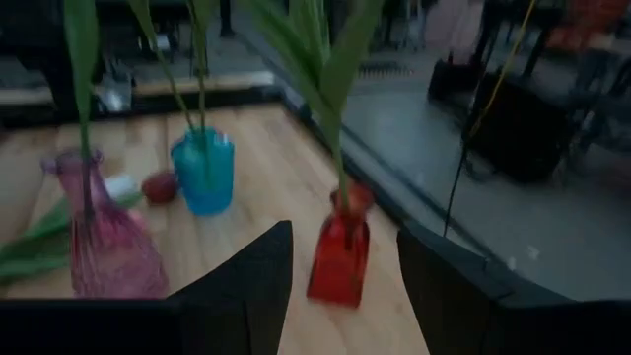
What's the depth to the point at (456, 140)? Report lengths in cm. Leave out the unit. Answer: 243.1
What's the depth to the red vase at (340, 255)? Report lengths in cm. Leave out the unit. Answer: 27.9
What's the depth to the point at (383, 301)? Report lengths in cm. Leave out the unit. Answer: 30.5
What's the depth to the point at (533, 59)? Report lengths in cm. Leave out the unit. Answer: 249.0
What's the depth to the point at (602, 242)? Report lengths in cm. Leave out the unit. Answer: 162.3
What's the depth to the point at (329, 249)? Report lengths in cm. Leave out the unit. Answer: 27.9
